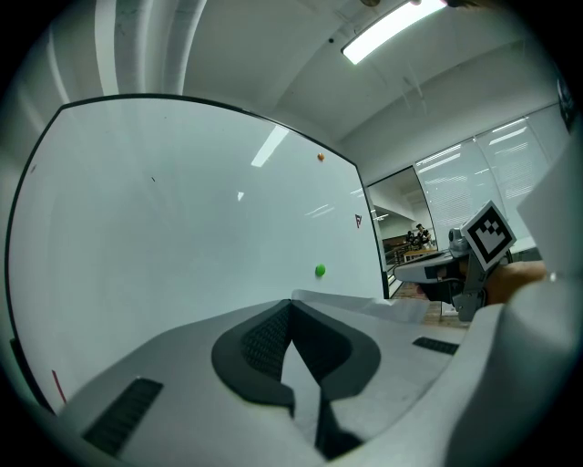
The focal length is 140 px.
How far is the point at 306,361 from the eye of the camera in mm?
79

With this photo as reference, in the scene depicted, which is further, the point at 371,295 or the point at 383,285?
the point at 383,285

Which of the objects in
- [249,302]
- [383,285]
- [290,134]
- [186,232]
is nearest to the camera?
[186,232]

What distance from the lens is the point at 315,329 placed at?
7.5 cm

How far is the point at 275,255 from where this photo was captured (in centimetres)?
28.1

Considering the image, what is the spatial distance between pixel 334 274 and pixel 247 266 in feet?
0.82

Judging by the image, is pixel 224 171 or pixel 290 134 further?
pixel 290 134

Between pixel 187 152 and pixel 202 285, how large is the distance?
25.3 cm

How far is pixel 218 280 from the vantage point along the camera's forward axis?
208 mm

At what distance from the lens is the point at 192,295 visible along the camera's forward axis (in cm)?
17.9

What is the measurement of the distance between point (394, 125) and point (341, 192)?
9.072 feet

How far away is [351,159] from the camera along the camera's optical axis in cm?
255.7

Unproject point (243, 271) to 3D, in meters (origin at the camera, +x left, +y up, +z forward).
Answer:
(0.088, -0.068, 0.236)

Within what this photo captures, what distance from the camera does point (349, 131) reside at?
7.710ft

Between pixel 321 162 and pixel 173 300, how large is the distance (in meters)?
0.55

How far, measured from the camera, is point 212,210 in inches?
8.89

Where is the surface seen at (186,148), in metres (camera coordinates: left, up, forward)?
(0.212, 0.172, 0.209)

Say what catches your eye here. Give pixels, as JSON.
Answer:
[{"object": "paper", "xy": [370, 306]}]
